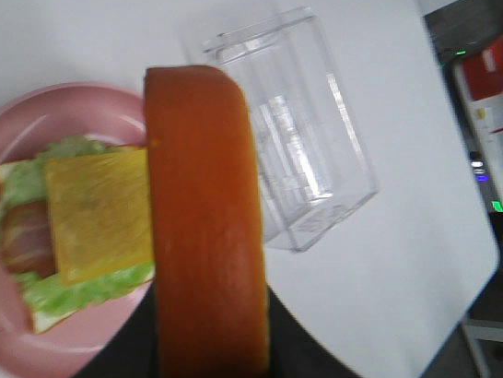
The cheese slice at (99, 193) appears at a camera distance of 30.3 cm.
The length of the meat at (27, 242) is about 4.0 cm.
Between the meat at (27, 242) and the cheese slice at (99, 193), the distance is 5.4 cm.
